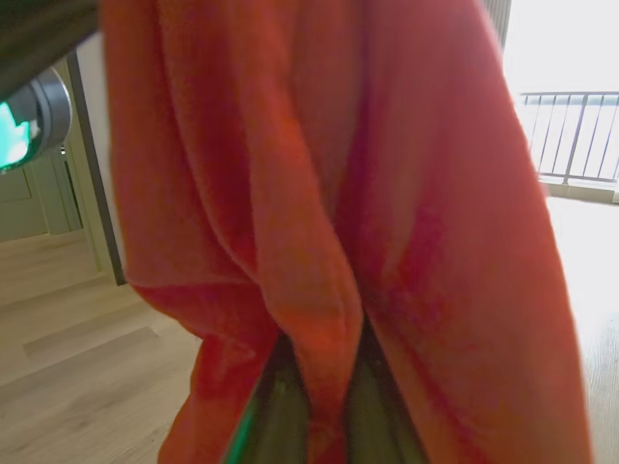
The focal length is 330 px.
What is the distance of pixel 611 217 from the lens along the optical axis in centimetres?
230.1

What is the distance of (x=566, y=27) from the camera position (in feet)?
8.82

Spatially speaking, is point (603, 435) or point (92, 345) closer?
point (603, 435)

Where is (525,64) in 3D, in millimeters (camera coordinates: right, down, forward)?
(2013, -1563, 2953)

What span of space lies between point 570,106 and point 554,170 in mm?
582

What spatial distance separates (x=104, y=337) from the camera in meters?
1.04

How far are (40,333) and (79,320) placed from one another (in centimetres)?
10.8

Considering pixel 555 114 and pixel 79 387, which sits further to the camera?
pixel 555 114

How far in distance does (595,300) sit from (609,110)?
2.47 meters

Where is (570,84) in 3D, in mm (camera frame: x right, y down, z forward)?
(2314, -1311, 2784)

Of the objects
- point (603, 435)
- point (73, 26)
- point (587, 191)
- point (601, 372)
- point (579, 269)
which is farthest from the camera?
point (587, 191)

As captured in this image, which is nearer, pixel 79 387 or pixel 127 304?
pixel 79 387

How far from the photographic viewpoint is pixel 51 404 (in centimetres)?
79.3

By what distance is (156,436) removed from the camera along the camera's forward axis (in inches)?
27.20

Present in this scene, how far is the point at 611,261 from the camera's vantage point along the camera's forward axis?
1549 mm

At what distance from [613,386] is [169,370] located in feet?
3.82

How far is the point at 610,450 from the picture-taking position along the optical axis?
2.088ft

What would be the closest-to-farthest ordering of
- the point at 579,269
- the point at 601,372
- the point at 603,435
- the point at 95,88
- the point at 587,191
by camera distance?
the point at 603,435 → the point at 601,372 → the point at 95,88 → the point at 579,269 → the point at 587,191

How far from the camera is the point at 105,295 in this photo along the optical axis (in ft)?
4.28

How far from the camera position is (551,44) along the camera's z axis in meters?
2.79

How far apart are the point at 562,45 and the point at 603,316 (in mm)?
2803

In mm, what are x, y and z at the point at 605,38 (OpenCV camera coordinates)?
(2454, -1615, 2548)

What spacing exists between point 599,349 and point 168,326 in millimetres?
1336
